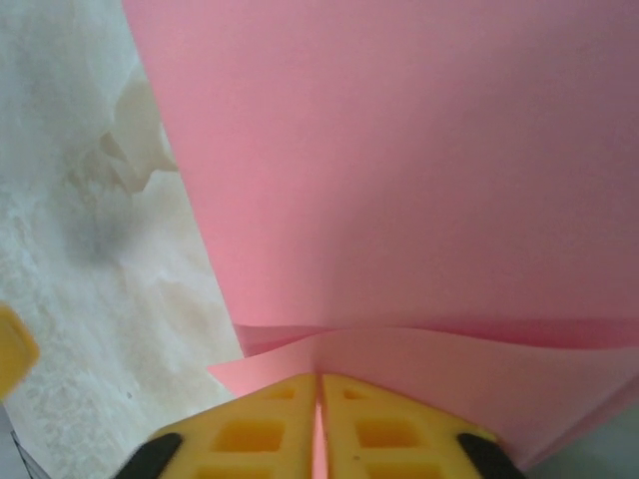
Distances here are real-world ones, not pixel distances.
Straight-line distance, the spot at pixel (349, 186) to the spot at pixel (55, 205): 148 mm.
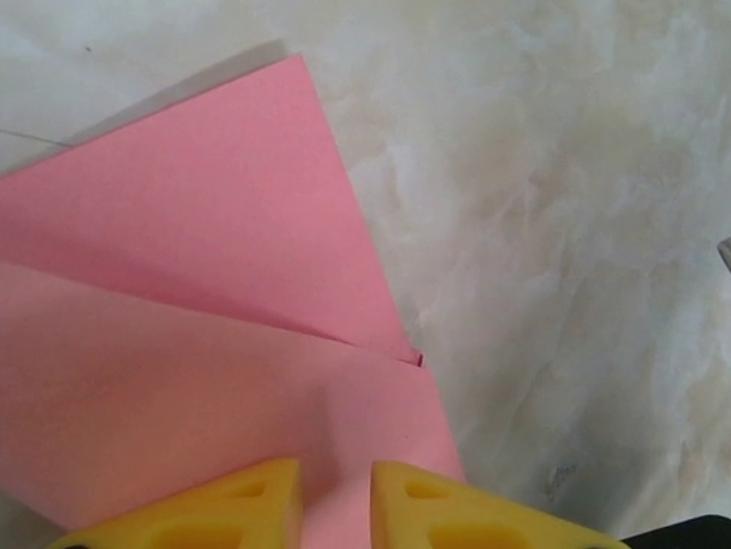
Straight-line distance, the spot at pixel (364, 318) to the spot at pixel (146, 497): 44 mm.
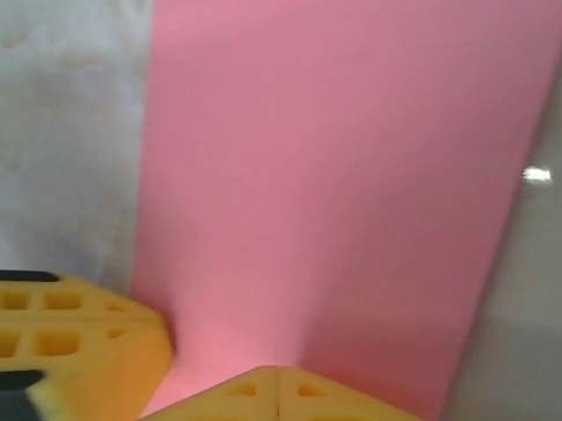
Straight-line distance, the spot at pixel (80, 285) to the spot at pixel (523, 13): 122 mm.
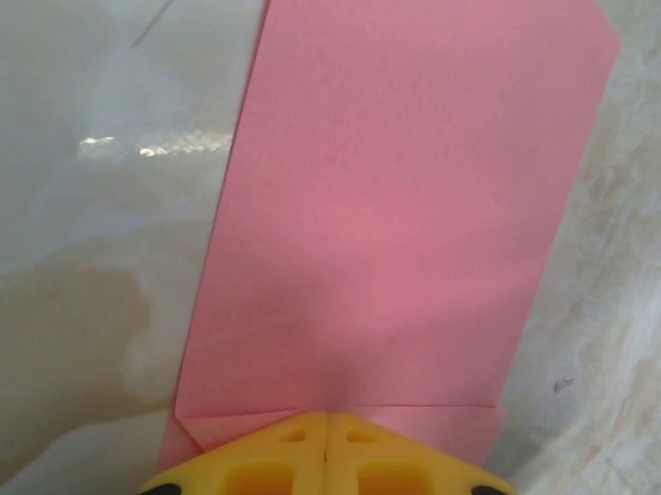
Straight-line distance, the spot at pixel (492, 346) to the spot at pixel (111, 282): 102 mm.
